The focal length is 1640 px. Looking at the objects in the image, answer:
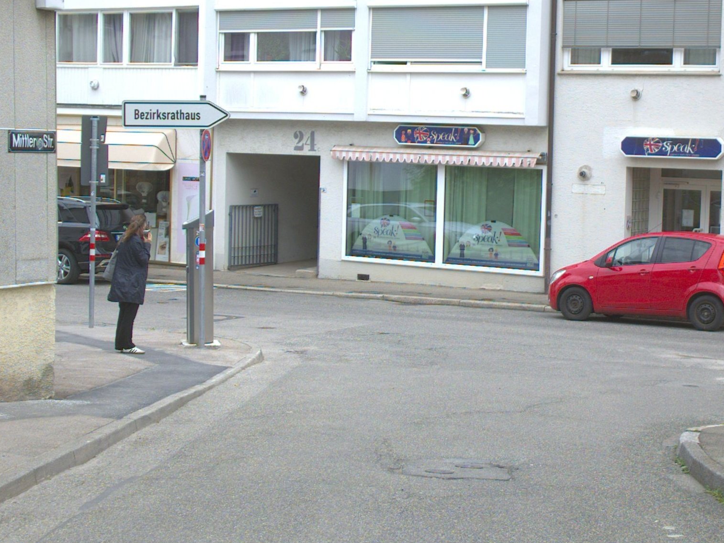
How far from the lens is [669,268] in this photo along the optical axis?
26.8 meters

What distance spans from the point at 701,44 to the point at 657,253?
4.43 metres

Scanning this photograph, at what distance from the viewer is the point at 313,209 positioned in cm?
3870

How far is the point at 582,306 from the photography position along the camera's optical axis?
2775 centimetres

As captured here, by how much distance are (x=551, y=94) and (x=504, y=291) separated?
4.09m

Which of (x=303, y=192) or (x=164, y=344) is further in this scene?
(x=303, y=192)

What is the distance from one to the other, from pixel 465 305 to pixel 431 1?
6294 millimetres

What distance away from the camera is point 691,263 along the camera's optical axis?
26998 millimetres

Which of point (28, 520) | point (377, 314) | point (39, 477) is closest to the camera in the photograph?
point (28, 520)

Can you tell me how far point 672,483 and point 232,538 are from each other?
4459mm

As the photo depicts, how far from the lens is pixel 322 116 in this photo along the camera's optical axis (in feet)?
113

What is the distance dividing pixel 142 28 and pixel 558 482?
2755 centimetres

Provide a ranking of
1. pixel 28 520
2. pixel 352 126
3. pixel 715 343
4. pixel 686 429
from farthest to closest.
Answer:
pixel 352 126 > pixel 715 343 > pixel 686 429 > pixel 28 520

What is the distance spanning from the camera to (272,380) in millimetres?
18436

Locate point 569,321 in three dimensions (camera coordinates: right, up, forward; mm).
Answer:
(3554, -851, 28119)

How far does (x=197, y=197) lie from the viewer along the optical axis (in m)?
36.9

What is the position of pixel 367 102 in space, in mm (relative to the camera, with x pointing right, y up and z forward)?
(111, 3466, 33862)

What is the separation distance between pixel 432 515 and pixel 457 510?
28cm

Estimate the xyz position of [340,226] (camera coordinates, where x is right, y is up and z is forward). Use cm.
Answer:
(-46, 95, 3484)

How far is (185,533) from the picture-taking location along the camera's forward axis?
865cm

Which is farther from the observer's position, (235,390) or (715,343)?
(715,343)

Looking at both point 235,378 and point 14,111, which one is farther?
point 235,378

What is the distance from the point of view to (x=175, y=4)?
1443 inches
